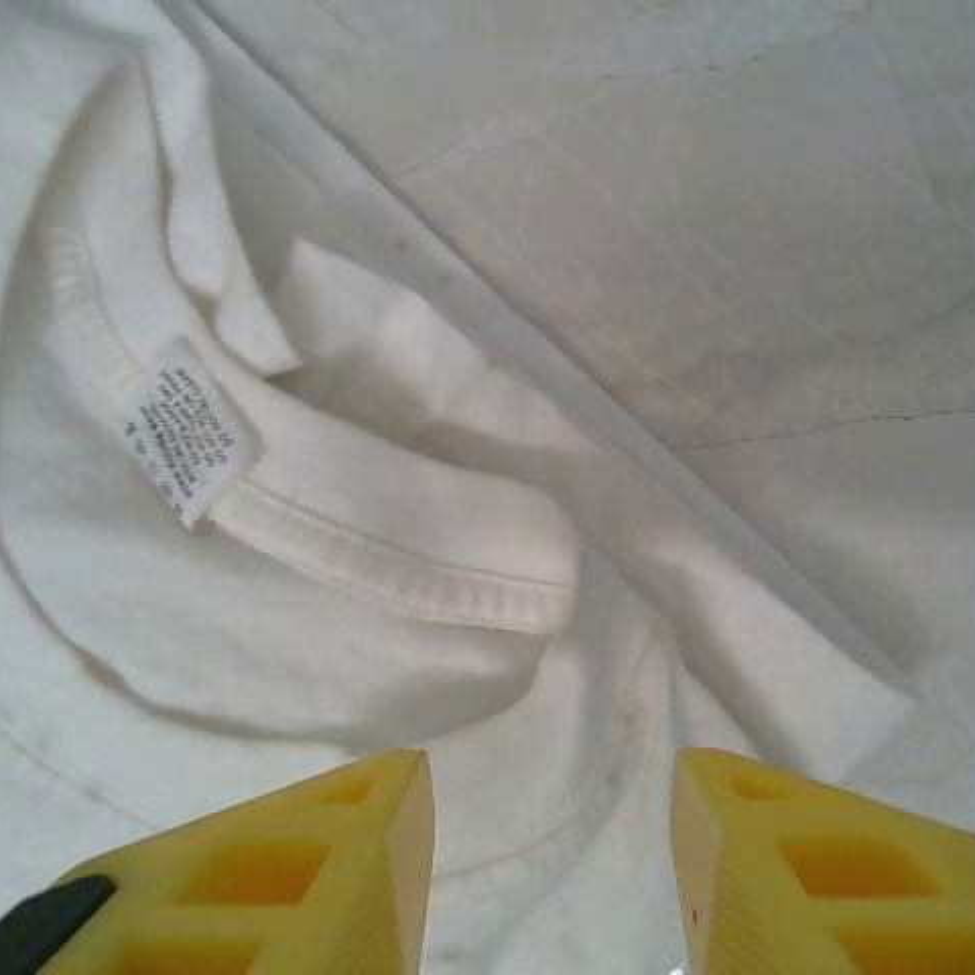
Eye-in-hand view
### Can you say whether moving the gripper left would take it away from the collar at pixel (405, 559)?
no

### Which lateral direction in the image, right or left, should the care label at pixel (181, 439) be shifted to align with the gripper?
right

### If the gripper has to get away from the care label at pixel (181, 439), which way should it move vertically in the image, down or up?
down

